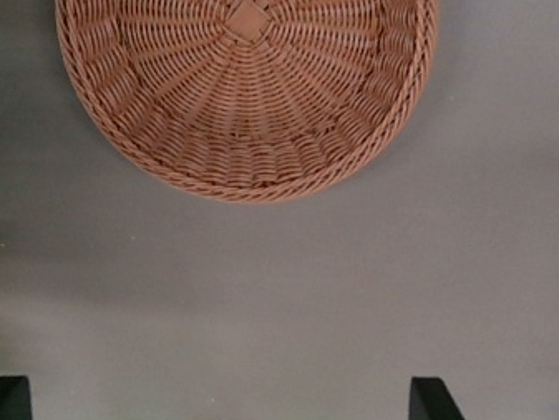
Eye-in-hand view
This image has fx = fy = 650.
From the gripper's perspective, how far above or below its aim is the whole basket at 244,5 in millimetres? Reply in plain English.
133 mm up in the tool frame.
How far is it, along the gripper's heading, from the fingertips to the whole basket at 244,5 in millimetres? Reply in plain English.
389 mm.
